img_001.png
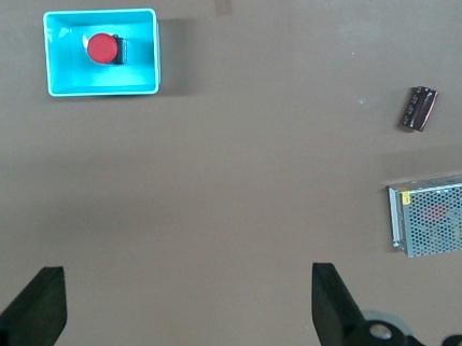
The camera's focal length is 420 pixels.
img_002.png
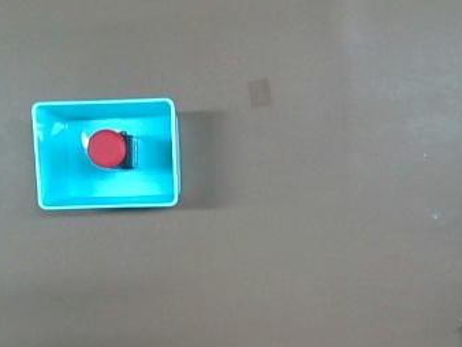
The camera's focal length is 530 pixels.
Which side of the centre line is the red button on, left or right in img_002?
left
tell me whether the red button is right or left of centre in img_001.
left
